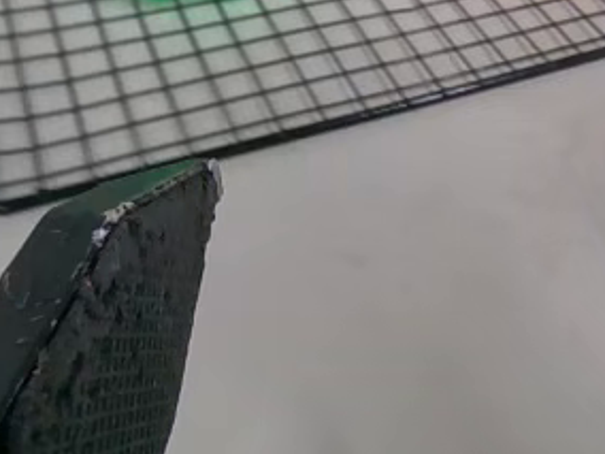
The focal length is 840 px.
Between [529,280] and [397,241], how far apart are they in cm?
3.3

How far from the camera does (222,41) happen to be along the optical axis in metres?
0.254

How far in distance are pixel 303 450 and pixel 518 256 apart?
0.068m

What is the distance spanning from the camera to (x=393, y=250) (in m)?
0.201

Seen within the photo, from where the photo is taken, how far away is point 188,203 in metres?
0.098

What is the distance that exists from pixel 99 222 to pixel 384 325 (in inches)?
4.58

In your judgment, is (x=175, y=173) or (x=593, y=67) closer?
(x=175, y=173)

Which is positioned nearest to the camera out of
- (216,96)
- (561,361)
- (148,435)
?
(148,435)

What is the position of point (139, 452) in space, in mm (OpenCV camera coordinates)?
(-14, 20, 82)

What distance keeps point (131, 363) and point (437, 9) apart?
209 mm

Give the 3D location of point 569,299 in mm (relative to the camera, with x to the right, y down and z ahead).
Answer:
(62, 17, 191)

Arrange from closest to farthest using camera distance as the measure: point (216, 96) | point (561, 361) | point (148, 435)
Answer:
point (148, 435) → point (561, 361) → point (216, 96)

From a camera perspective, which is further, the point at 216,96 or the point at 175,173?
the point at 216,96

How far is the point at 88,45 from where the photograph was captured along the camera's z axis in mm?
254

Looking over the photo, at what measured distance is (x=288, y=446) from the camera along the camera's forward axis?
172 millimetres

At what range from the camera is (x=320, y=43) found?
25.2 cm

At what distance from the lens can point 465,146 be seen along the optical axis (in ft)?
0.730

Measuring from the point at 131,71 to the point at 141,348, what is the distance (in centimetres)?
17.6

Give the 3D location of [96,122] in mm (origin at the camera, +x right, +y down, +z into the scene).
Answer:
(-54, -28, 232)

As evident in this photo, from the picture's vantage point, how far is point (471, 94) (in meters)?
0.237

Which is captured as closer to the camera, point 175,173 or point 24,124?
point 175,173

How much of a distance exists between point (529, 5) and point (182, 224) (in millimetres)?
204

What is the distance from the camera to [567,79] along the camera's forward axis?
0.239 meters
